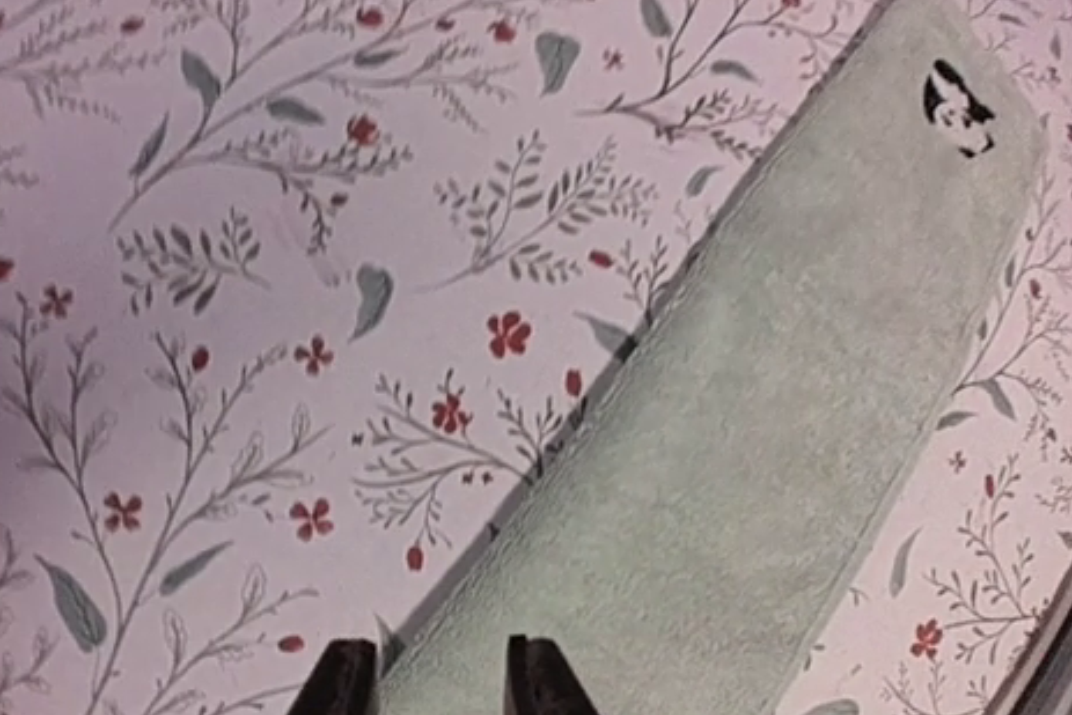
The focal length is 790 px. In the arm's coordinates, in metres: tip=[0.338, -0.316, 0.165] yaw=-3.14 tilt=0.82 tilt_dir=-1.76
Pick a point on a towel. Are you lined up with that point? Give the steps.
Towel: pixel (691, 542)
Going straight down, the gripper lands at: (345, 597)
Offset right in the image: about 0.122 m
Offset up in the image: about 0.016 m
Image right, in the arm's axes = (cos(yaw), sin(yaw)) = (cos(-3.14), sin(-3.14)) = (-1.000, -0.002)
Image up, in the arm's axes = (-sin(yaw), cos(yaw)) = (0.002, -1.000)
Move = offset right * image right + offset up * image up = 0.122 * (-1.000, -0.002) + 0.016 * (0.002, -1.000) = (-0.122, -0.016) m
New position = tip + move = (0.338, -0.316) + (-0.122, -0.016) = (0.216, -0.332) m
Length of the move = sqrt((-0.122)^2 + (-0.016)^2) = 0.123 m
Lined up (within 0.02 m)? 0.123 >= 0.02, so no
